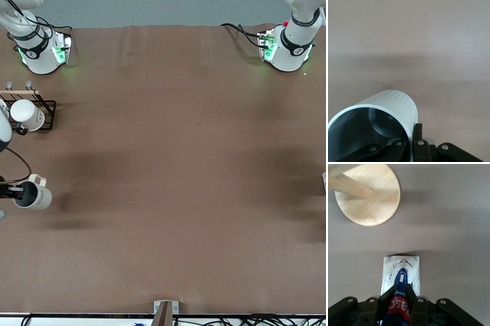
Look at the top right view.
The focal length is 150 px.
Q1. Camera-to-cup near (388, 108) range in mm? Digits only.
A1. 141

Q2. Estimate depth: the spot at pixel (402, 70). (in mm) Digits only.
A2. 319

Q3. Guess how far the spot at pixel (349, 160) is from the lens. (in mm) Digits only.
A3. 101

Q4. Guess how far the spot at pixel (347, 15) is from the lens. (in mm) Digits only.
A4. 318

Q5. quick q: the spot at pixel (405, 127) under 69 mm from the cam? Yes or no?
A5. No.

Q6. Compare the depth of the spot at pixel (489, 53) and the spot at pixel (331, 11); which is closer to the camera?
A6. spot at pixel (489, 53)

